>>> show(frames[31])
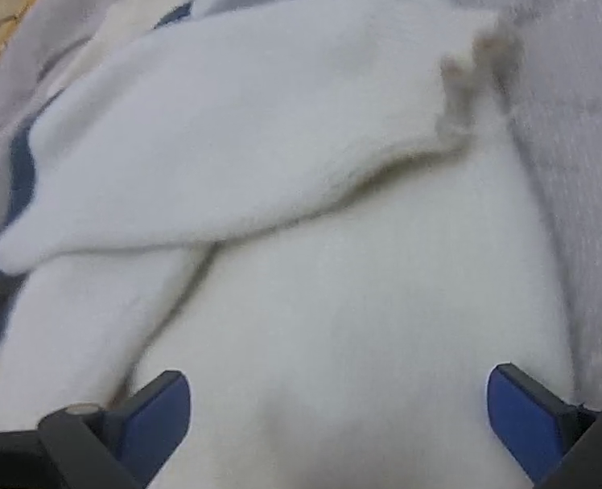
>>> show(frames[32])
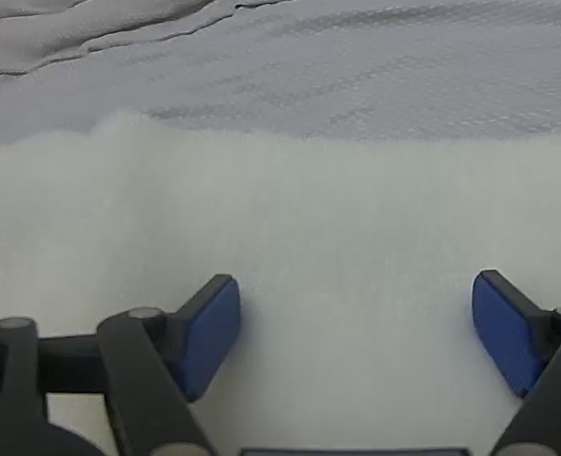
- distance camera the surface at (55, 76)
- ~56.4 cm
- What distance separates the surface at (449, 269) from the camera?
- ~14.1 cm
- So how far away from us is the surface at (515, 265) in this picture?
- ~13.6 cm
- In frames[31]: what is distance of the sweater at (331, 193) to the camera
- ~22.1 cm
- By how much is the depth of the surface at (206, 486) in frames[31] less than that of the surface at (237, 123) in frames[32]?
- 17.3 cm
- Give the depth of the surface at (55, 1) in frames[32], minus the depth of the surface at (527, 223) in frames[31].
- 45.8 cm
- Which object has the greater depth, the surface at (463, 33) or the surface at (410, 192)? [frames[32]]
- the surface at (463, 33)
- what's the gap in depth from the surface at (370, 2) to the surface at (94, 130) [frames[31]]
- ~12.0 cm
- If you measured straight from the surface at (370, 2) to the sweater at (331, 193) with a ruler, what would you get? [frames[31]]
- ~7.9 cm
